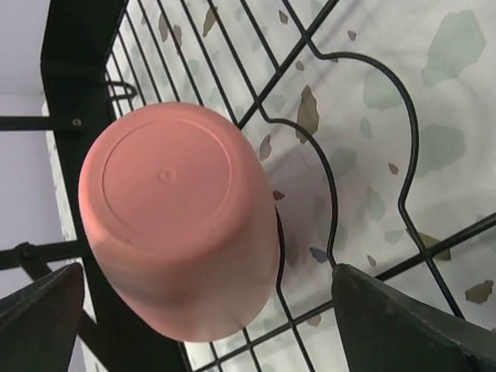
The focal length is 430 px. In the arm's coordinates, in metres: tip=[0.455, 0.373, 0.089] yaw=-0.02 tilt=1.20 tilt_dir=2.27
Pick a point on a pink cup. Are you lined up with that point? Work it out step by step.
Pink cup: pixel (178, 209)
Spot straight below the gripper: (206, 276)
Error right in the image ≈ 0.016 m (measured parallel to the ground, though from here the point appears left of the landing spot)
Error up in the image ≈ 0.024 m
Image right, in the arm's axes = (cos(yaw), sin(yaw)) = (cos(-0.02), sin(-0.02)) = (1.000, -0.020)
Image up, in the arm's axes = (-sin(yaw), cos(yaw)) = (0.020, 1.000)
Move = error right · image right + error up · image up = 0.016 · (1.000, -0.020) + 0.024 · (0.020, 1.000) = (0.016, 0.024) m
Goal = tip + move = (0.455, 0.373) + (0.016, 0.024) = (0.471, 0.397) m
Distance to move = √(0.016² + 0.024²) = 0.029 m
Lined up (within 0.02 m)? 0.029 ≥ 0.02, so no
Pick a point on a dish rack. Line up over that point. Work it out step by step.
Dish rack: pixel (132, 58)
Spot straight below the gripper: (206, 276)
Error right in the image ≈ -0.216 m
Error up in the image ≈ 0.131 m
Image right, in the arm's axes = (cos(yaw), sin(yaw)) = (cos(-0.02), sin(-0.02)) = (1.000, -0.020)
Image up, in the arm's axes = (-sin(yaw), cos(yaw)) = (0.020, 1.000)
Move = error right · image right + error up · image up = -0.216 · (1.000, -0.020) + 0.131 · (0.020, 1.000) = (-0.213, 0.135) m
Goal = tip + move = (0.455, 0.373) + (-0.213, 0.135) = (0.242, 0.508) m
Distance to move = √((-0.213)² + 0.135²) = 0.252 m
Lined up to begin with (within 0.02 m)? 0.252 ≥ 0.02, so no
